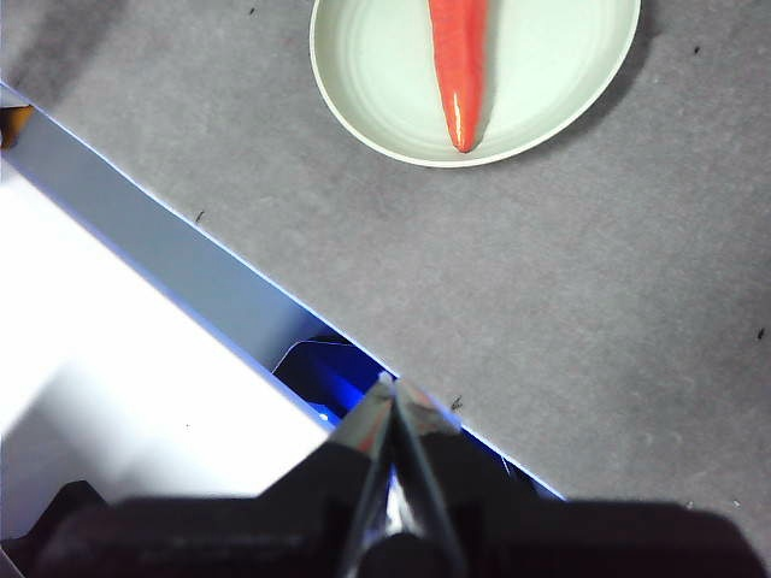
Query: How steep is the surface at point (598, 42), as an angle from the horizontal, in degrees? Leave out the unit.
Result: 34
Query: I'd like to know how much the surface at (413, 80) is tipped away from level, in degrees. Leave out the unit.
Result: 2
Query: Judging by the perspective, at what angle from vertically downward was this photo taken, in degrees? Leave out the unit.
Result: 19
